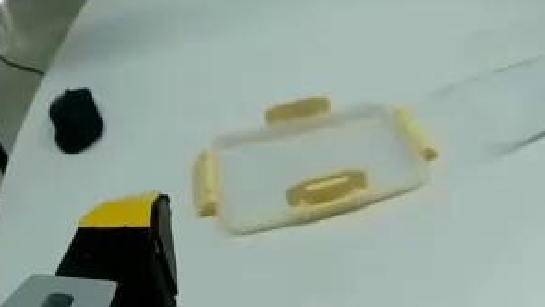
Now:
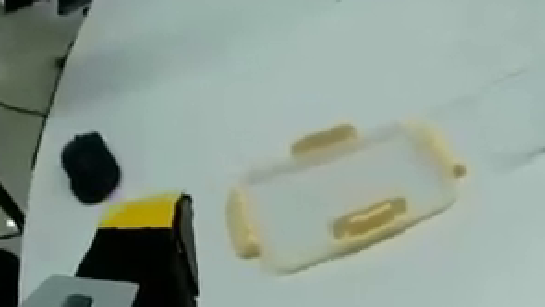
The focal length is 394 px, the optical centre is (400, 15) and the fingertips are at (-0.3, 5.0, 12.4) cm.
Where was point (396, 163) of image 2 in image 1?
[367, 140]
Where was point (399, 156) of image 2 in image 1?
[372, 135]
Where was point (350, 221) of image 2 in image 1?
[305, 189]
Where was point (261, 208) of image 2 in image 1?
[224, 171]
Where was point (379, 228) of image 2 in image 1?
[339, 200]
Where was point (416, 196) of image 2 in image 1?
[379, 174]
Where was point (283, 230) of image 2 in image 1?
[243, 193]
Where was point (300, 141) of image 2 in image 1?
[273, 109]
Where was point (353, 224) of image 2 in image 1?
[309, 193]
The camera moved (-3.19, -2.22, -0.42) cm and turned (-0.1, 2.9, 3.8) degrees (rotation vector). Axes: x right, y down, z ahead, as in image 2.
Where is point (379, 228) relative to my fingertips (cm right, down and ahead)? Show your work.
Match in image 1: (339, 200)
Lens distortion: significant, but it mostly cancels in the depth
With the camera's turn undone = (339, 200) rotated by (0.1, -2.9, -3.8) degrees = (331, 205)
Parallax in x = 331 − 379 = -48 px
Pixels from centre = 331 − 400 = -69 px
Depth = (focal length × move right − pixels from centre × move ahead) ÷ parallax = (394 × (-3.19) − (-69) × (-0.42)) ÷ (-48) = (-1256.86 − 28.98) ÷ (-48) = -1285.84 ÷ (-48) = 26.8 cm
Right of the camera ≈ -1.6 cm
Down from the camera ≈ 16.2 cm
Offset = (right, down, depth) − fingertips = (-1.6, 16.2, 26.8) − (-0.3, 5.0, 12.4) = (-1.3, 11.2, 14.4) cm
Between the fingers? no
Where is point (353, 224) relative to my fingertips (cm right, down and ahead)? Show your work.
Match in image 1: (309, 193)
Lens distortion: significant, but it mostly cancels in the depth
With the camera's turn undone = (309, 193) rotated by (0.1, -2.9, -3.8) degrees = (300, 201)
Parallax in x = 300 − 353 = -53 px
Pixels from centre = 300 − 400 = -100 px
Depth = (focal length × move right − pixels from centre × move ahead) ÷ parallax = (394 × (-3.19) − (-100) × (-0.42)) ÷ (-53) = (-1256.86 − 42) ÷ (-53) = -1298.86 ÷ (-53) = 24.5 cm
Right of the camera ≈ -3.2 cm
Down from the camera ≈ 14.6 cm
Offset = (right, down, depth) − fingertips = (-3.2, 14.6, 24.5) − (-0.3, 5.0, 12.4) = (-2.9, 9.6, 12.1) cm
Between the fingers? no
